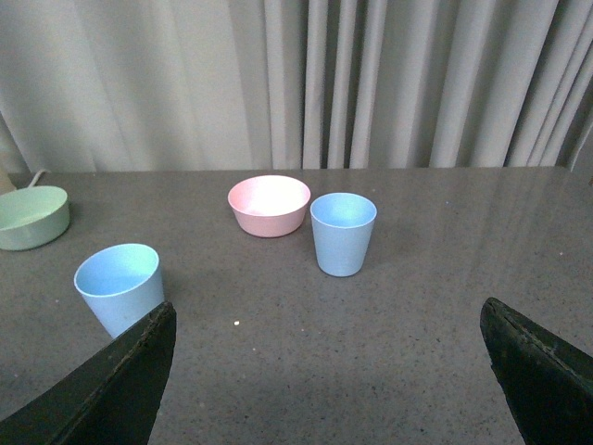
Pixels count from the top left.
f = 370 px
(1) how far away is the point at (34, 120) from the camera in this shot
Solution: 69.0 centimeters
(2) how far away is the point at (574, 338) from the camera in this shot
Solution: 37.2 centimeters
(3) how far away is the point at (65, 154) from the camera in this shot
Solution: 73.0 centimeters
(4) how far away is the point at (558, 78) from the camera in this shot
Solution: 59.9 centimeters
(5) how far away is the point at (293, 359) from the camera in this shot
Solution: 35.6 centimeters
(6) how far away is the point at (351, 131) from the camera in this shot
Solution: 69.6 centimeters
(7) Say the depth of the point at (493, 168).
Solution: 72.2 centimeters
